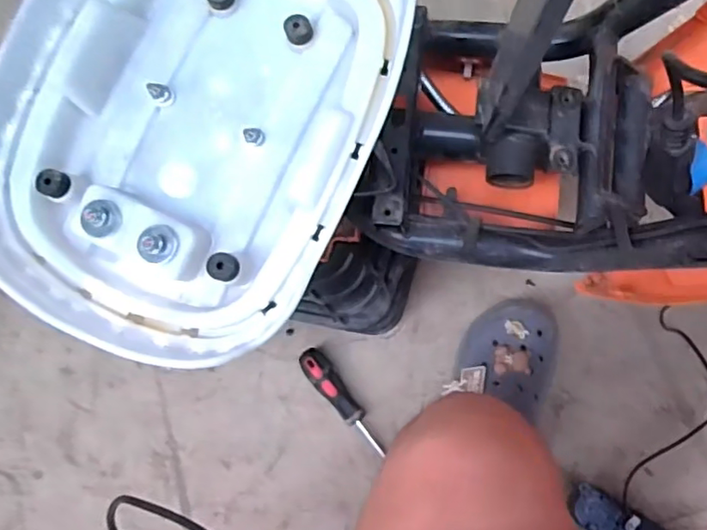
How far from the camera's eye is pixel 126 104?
0.50m

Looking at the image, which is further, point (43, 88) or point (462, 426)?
point (43, 88)

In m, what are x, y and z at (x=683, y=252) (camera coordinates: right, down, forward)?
(0.211, -0.008, 0.341)

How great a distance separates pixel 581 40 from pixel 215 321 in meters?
0.37

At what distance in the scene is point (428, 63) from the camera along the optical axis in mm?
557

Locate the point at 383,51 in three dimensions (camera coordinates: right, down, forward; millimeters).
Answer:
(25, -153, 425)

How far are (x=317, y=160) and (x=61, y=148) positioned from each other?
201mm

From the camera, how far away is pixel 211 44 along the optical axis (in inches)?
19.10

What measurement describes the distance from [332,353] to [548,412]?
277 millimetres

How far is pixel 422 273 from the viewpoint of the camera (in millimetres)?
758

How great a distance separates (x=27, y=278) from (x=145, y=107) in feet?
0.50

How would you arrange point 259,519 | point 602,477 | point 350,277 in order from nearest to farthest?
point 350,277
point 602,477
point 259,519

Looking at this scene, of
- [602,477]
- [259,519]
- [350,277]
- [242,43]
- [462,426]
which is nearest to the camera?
[462,426]

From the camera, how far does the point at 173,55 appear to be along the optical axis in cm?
48.9

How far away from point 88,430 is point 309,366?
0.938 ft

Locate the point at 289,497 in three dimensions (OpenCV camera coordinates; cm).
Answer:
(-6.8, 27.7, 72.6)

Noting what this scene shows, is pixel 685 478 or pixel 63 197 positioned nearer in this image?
pixel 63 197

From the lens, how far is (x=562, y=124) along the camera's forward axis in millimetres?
424

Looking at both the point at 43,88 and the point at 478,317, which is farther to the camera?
the point at 478,317

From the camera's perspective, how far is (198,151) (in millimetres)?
473

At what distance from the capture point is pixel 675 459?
0.63 metres

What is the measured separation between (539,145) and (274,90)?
207 millimetres

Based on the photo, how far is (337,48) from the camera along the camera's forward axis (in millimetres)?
457
